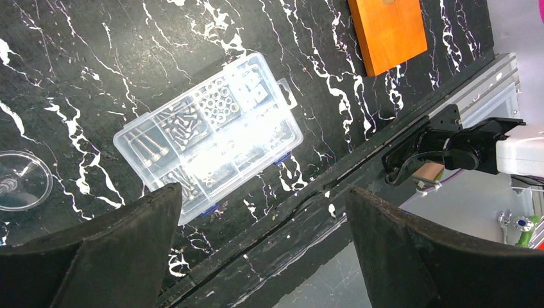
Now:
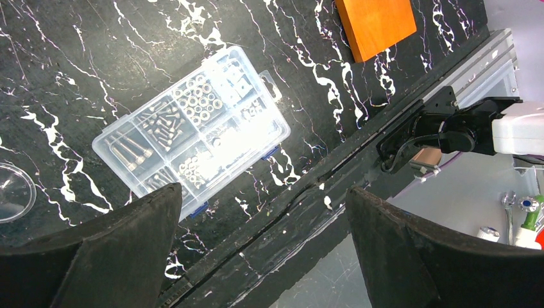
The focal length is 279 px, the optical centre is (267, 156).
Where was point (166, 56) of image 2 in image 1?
[188, 58]
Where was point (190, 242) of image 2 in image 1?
[197, 241]
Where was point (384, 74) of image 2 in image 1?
[394, 88]
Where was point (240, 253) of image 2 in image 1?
[244, 255]
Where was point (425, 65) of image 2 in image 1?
[433, 82]
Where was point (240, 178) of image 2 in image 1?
[251, 181]
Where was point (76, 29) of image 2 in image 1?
[104, 26]
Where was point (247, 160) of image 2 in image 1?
[259, 164]
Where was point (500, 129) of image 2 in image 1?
[503, 150]
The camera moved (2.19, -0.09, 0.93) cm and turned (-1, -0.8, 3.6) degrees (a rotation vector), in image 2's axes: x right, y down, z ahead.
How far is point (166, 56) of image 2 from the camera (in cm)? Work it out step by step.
In image 1: (188, 58)
Lens distortion: small
Corrected for the turn = (188, 58) rotated by (1, 0.8, -3.6) degrees = (186, 58)
Shift in x = 186 - 166 = 20 px
Pixels from centre = 186 - 267 = -81 px
Depth = (focal length * move right - pixels from centre * move ahead) / shift = (279 * 2.19 - (-81) * 0.93) / 20 = (611.01 - (-75.33)) / 20 = 686.34 / 20 = 34.3 cm
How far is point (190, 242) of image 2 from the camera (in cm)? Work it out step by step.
In image 1: (197, 241)
Lens distortion: small
Corrected for the turn = (197, 241) rotated by (1, 0.8, -3.6) degrees = (207, 240)
Shift in x = 207 - 190 = 17 px
Pixels from centre = 207 - 267 = -60 px
Depth = (focal length * move right - pixels from centre * move ahead) / shift = (279 * 2.19 - (-60) * 0.93) / 17 = (611.01 - (-55.8)) / 17 = 666.81 / 17 = 39.2 cm
